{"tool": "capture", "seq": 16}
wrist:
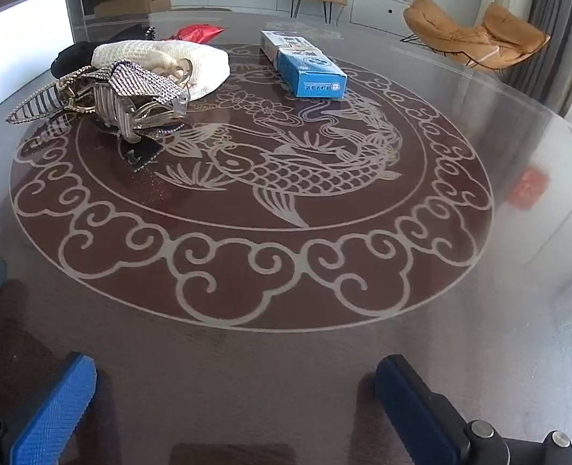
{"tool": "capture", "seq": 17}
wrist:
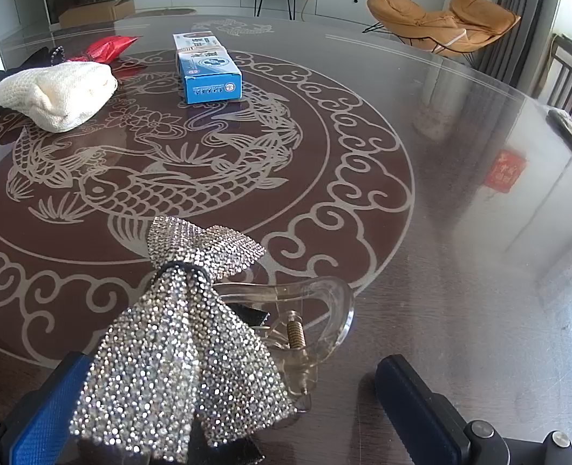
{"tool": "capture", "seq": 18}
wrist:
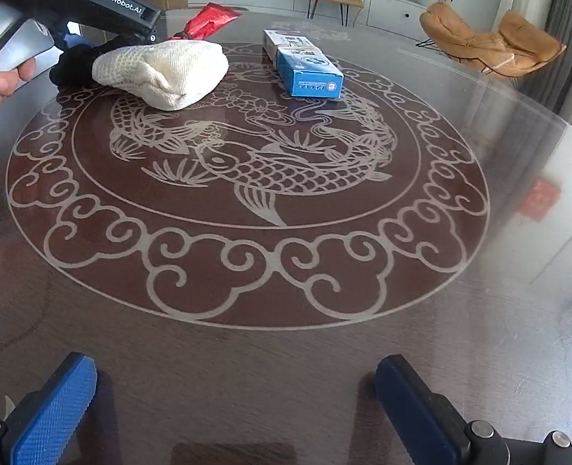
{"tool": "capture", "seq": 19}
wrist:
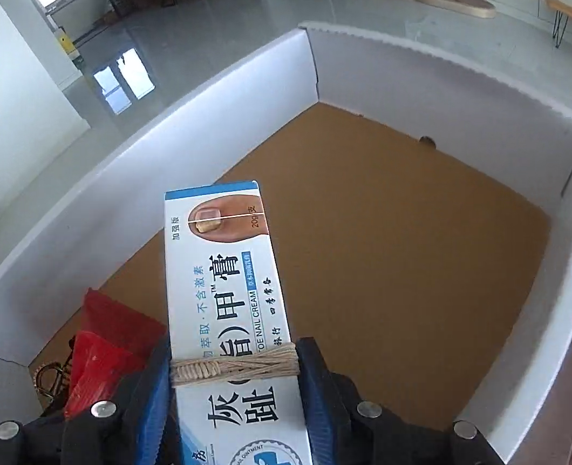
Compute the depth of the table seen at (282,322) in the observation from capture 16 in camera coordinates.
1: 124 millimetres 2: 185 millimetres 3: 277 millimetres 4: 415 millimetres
1: 124 millimetres
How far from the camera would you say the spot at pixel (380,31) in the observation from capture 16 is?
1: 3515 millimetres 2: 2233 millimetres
2: 2233 millimetres
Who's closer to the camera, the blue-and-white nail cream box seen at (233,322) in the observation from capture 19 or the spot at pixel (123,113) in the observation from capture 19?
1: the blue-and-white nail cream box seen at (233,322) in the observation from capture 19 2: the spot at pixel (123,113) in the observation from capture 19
1: the blue-and-white nail cream box seen at (233,322) in the observation from capture 19
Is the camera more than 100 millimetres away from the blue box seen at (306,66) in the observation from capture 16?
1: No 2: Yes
2: Yes
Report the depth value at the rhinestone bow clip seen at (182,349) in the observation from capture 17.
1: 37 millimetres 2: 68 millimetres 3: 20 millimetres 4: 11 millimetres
2: 68 millimetres
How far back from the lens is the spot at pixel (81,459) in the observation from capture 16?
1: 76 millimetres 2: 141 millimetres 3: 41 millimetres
1: 76 millimetres
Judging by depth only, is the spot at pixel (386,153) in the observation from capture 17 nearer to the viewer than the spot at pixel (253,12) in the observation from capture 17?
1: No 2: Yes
2: Yes
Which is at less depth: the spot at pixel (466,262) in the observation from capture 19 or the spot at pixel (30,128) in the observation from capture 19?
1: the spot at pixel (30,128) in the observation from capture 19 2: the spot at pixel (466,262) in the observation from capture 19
2: the spot at pixel (466,262) in the observation from capture 19
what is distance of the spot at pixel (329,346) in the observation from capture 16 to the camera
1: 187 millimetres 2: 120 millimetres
2: 120 millimetres
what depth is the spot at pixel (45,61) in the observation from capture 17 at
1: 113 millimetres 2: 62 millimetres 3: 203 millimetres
3: 203 millimetres
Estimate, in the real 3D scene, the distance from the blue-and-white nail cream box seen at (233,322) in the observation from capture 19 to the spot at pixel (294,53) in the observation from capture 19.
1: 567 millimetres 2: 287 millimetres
2: 287 millimetres
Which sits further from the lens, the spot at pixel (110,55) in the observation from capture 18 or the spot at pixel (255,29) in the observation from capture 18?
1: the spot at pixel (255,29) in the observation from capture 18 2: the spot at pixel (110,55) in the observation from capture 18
1: the spot at pixel (255,29) in the observation from capture 18
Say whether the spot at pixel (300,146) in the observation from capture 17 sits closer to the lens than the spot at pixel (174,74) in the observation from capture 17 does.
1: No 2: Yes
2: Yes
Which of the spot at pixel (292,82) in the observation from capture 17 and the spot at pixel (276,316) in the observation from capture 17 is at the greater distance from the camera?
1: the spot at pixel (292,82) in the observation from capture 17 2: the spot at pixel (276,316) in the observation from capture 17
1: the spot at pixel (292,82) in the observation from capture 17
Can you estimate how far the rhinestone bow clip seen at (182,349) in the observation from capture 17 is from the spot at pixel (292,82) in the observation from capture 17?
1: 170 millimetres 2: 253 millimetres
2: 253 millimetres
